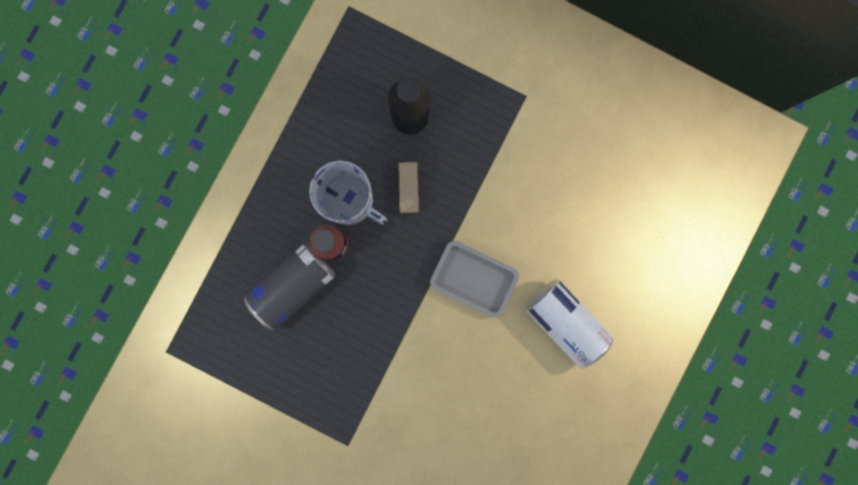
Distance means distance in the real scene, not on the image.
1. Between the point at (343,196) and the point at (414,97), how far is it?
8.8 inches.
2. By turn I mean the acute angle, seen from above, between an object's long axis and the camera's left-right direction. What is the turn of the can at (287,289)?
42°.
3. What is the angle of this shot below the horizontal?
87°.
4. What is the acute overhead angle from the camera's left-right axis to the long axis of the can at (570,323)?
47°.
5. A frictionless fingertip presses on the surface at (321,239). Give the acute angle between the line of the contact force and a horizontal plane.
90°.
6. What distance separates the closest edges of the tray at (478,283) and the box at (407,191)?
2.5 inches.
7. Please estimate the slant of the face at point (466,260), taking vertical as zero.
89°.
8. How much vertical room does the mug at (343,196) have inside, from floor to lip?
4.2 inches.
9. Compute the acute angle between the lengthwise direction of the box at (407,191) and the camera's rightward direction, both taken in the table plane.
88°.
